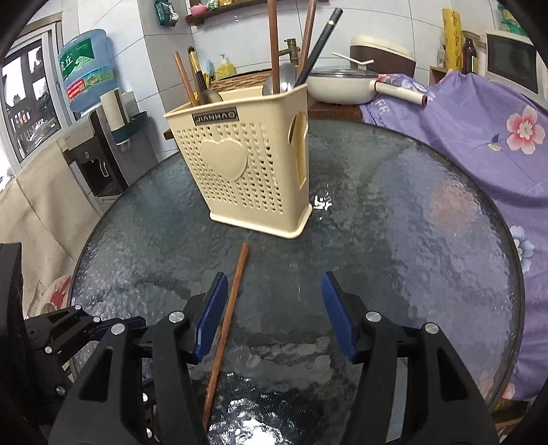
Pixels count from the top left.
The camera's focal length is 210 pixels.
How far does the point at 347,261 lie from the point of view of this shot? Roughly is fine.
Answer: 21 cm
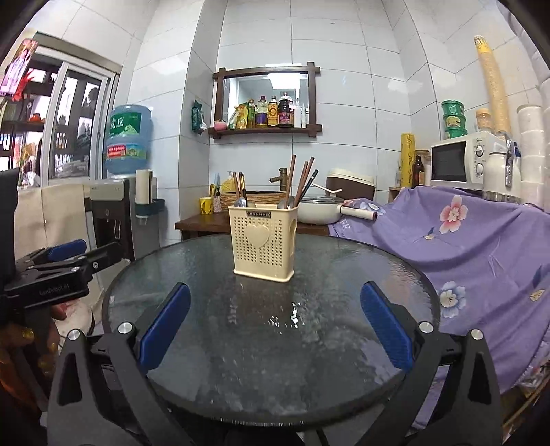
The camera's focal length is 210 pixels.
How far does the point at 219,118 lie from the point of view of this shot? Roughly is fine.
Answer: 136 cm
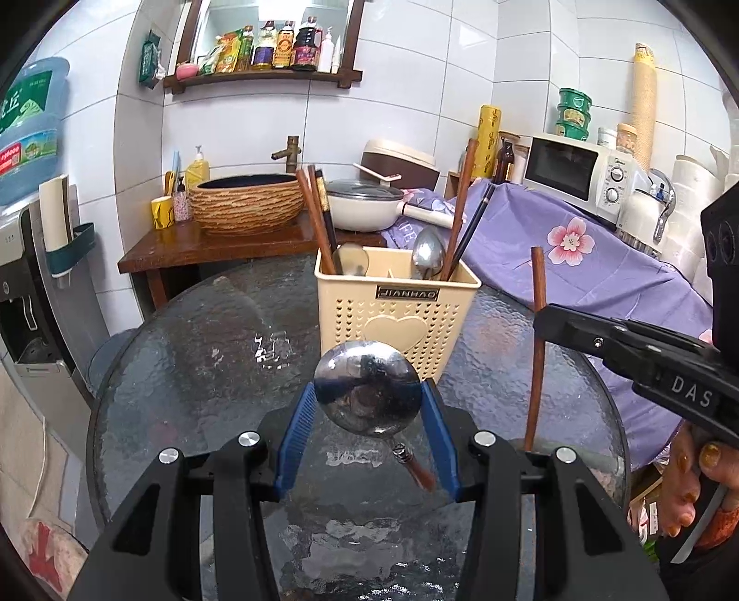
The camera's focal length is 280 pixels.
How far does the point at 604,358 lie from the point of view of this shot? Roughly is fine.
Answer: 10 cm
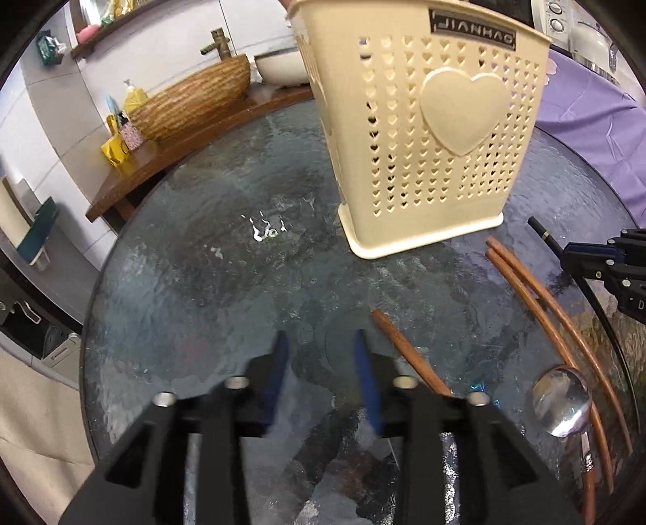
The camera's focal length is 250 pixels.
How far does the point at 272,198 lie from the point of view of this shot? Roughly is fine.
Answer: 23 cm
